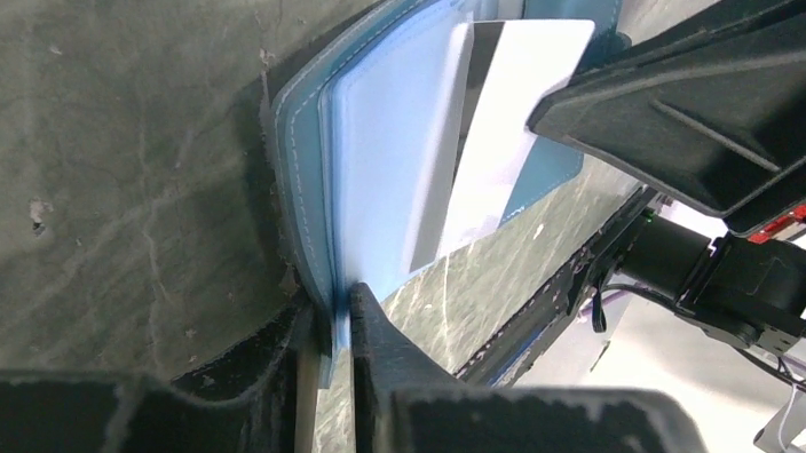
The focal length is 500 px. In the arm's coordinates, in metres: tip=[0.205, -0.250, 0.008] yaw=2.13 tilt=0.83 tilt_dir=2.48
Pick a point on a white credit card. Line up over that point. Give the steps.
White credit card: at (527, 50)
Spot straight below the gripper: (322, 280)
Offset right in the picture ≈ 0.061 m
Offset up in the picture ≈ 0.062 m
Picture right, in the arm's axes = (cos(yaw), sin(yaw)) = (cos(2.13), sin(2.13)) = (-0.531, 0.848)
Picture up, in the arm's axes = (-sin(yaw), cos(yaw)) = (-0.848, -0.531)
Move = offset right × picture right + offset up × picture up = 0.061 × (-0.531, 0.848) + 0.062 × (-0.848, -0.531) = (-0.085, 0.019) m
Target = tip + move = (0.205, -0.250) + (-0.085, 0.019) = (0.120, -0.231) m
Length of the move = √((-0.085)² + 0.019²) = 0.087 m
Lined up to begin with (within 0.02 m)? 0.087 ≥ 0.02, so no
